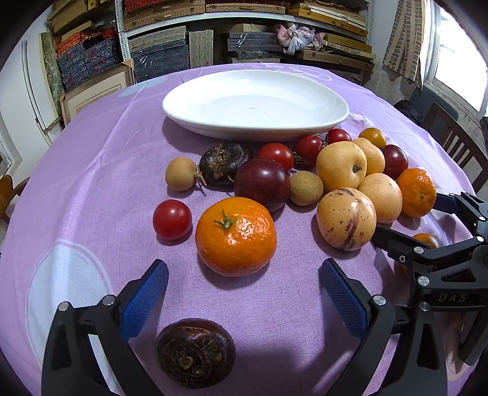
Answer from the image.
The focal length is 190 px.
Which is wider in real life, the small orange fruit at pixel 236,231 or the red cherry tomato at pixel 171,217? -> The small orange fruit.
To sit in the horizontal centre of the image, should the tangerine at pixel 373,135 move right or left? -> Left.
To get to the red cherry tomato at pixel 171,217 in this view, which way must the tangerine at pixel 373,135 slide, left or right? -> Left.
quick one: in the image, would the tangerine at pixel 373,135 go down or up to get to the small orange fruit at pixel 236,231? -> Down.
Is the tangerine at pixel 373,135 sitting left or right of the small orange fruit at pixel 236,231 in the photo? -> Right.
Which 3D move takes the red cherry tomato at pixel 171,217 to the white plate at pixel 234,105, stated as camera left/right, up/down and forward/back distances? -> Right: 3.1 cm / up: 15.5 cm / forward: 13.3 cm.
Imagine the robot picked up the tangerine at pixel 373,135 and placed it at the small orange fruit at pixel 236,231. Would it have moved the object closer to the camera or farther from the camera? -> Closer.
